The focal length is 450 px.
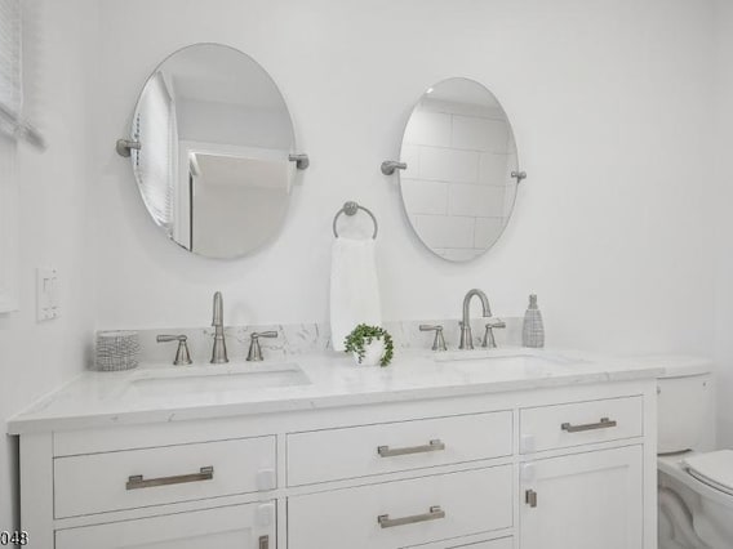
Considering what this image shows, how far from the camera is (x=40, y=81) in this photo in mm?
1058

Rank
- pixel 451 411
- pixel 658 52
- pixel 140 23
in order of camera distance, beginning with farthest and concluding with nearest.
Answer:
pixel 658 52 → pixel 140 23 → pixel 451 411

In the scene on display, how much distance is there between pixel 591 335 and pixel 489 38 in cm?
138

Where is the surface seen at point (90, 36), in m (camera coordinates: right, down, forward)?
(-0.85, -0.73, 1.39)

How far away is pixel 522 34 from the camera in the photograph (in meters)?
1.92

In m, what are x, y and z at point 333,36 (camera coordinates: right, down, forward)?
(-0.12, -0.88, 1.66)

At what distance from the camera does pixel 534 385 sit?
4.19 feet

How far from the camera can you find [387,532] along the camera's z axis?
1.13 meters

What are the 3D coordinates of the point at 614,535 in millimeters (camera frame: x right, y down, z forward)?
(773, 812, 1388)

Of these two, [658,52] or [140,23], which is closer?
[140,23]

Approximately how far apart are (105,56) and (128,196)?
45 centimetres

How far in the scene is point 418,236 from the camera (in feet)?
5.76

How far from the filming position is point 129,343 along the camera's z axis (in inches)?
53.8

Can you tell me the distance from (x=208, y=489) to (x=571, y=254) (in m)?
1.70

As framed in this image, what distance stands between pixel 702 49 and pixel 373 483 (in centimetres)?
262

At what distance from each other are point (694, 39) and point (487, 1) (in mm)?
1204

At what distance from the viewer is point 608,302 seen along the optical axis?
81.3 inches

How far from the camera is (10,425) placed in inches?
35.2

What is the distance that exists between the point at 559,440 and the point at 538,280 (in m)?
0.80

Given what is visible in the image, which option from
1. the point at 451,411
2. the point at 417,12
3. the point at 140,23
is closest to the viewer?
the point at 451,411

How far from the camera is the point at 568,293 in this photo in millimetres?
1995

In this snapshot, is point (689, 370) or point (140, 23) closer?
point (140, 23)

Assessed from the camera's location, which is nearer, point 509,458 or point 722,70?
point 509,458
